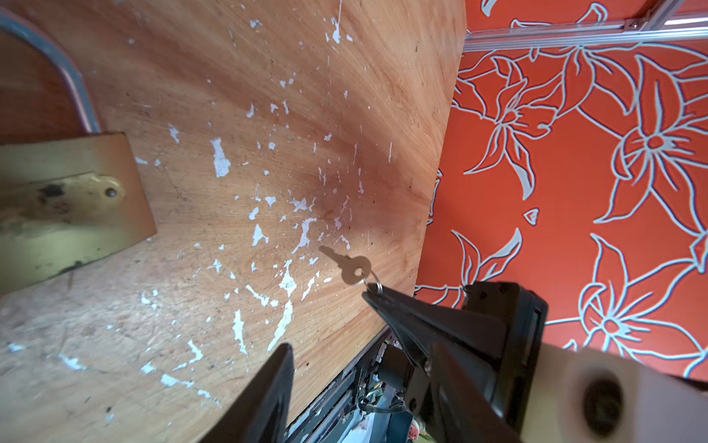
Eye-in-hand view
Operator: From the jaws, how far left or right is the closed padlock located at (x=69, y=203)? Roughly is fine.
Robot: Left by 4 inches
